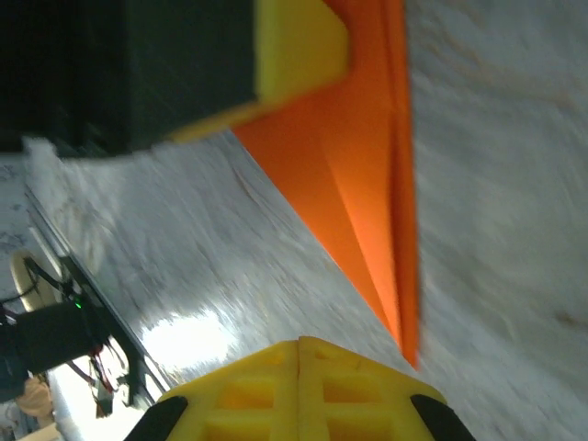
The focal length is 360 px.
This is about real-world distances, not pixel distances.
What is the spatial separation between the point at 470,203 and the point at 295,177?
0.217 ft

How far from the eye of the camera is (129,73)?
0.284 ft

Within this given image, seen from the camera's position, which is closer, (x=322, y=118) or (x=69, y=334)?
(x=322, y=118)

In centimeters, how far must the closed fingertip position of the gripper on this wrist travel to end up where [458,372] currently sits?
5.2

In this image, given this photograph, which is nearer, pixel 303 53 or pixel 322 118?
pixel 303 53

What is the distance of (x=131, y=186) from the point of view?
25.9cm

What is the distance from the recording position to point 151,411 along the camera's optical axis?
60mm

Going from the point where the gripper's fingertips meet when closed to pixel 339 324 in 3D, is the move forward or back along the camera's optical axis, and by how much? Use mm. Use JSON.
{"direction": "forward", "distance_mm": 46}

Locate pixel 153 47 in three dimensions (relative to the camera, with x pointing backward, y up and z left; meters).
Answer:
(-0.086, 0.042, 0.034)

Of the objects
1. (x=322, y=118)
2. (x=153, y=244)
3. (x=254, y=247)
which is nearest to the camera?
(x=322, y=118)

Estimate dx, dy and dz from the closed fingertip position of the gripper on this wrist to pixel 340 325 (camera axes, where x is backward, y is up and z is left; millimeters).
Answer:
(-46, -5, -16)

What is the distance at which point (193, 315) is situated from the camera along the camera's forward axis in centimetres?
22.6

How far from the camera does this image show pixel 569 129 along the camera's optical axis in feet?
0.262

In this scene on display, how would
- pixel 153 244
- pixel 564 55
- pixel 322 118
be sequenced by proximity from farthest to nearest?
pixel 153 244, pixel 322 118, pixel 564 55

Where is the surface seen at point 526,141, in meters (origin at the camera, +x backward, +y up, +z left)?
(-0.086, 0.019, -0.056)

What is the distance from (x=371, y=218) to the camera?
0.392 ft

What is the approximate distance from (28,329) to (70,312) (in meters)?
0.035

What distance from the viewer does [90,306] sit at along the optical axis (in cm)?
36.0

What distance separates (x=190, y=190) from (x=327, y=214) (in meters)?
0.099

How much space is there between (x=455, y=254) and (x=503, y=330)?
0.078ft

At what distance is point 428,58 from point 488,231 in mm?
50

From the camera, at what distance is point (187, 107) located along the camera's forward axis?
90 mm

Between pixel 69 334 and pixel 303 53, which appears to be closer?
pixel 303 53

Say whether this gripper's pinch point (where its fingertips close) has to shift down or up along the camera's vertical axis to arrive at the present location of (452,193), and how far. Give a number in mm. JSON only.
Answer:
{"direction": "up", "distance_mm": 43}

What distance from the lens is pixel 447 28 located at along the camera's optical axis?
94 millimetres

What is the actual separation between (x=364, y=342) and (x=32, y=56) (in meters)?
0.131

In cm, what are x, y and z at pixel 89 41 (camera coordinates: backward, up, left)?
(-9.0, 4.5, 5.2)
